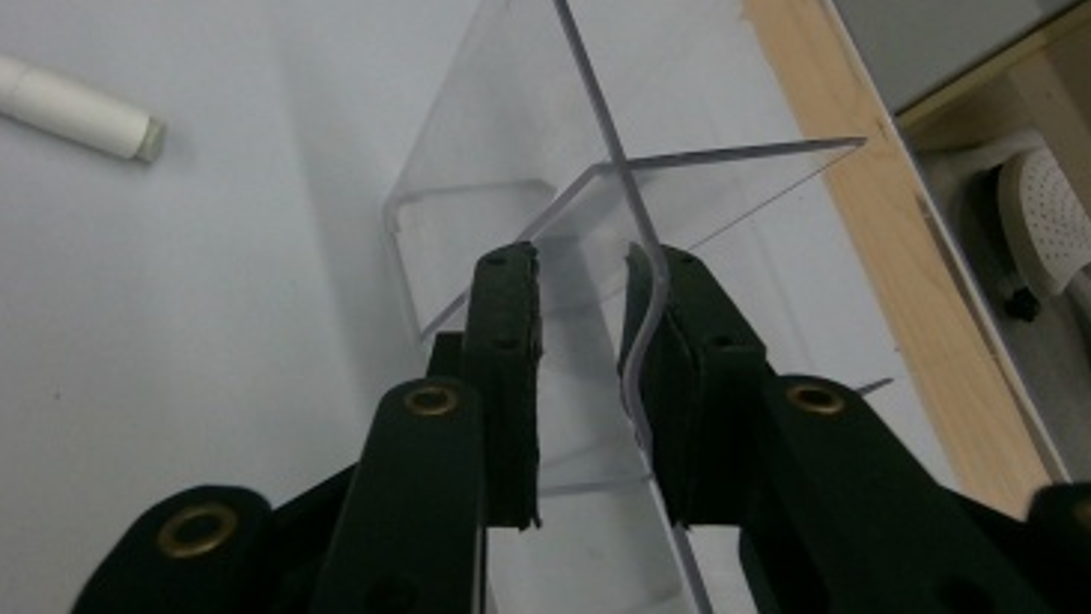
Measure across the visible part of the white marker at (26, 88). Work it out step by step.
True size ≈ 1.2 cm
Edges: (16, 117), (35, 67)
Size in the image = √((35 − 16)² + (117 − 67)²) = 53 px
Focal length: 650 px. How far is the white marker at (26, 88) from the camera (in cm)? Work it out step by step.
Distance from the camera = focal length × true size / size in the image = 650 × 1.2 / 53 = 14.7 cm
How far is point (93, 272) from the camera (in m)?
0.14
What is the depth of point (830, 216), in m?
0.26
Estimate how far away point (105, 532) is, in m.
0.13
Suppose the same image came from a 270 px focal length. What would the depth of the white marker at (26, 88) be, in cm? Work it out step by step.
Distance from the camera = focal length × true size / size in the image = 270 × 1.2 / 53 = 6.1 cm
